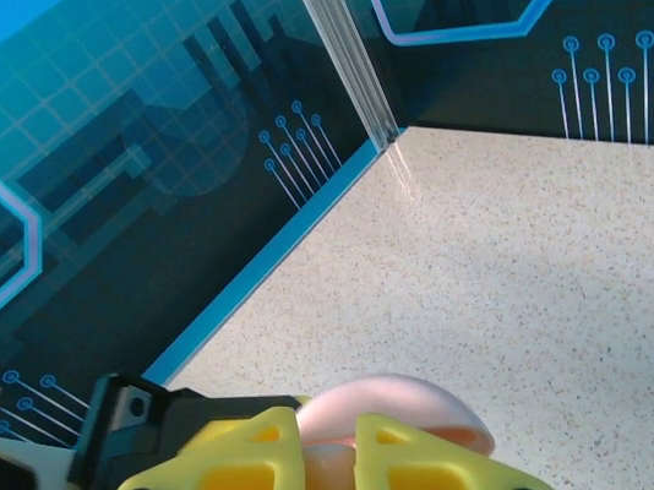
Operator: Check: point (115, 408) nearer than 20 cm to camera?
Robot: yes
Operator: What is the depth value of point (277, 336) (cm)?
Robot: That's 60.5 cm.
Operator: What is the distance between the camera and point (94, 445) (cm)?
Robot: It's 13.3 cm away.
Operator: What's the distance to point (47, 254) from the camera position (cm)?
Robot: That's 57.8 cm.
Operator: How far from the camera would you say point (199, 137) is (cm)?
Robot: 66.5 cm or so.
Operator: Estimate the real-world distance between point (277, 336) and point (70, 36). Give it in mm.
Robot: 424 mm
